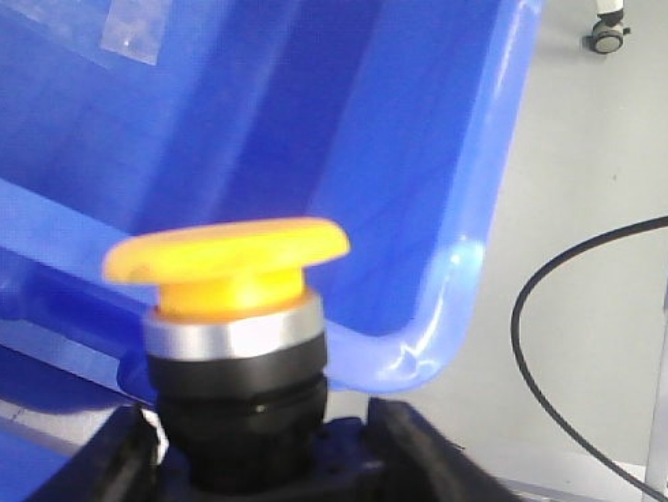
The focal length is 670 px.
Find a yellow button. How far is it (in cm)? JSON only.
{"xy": [228, 272], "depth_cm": 9.2}
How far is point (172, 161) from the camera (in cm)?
34.9
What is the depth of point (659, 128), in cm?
149.9
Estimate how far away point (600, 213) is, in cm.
140.9
